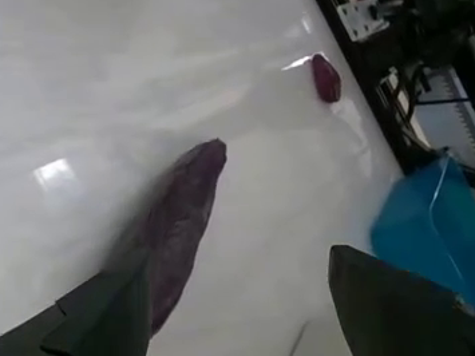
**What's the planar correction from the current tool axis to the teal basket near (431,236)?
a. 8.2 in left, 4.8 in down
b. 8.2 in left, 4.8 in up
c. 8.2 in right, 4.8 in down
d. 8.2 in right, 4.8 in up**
c. 8.2 in right, 4.8 in down

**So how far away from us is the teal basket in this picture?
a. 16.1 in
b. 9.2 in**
a. 16.1 in

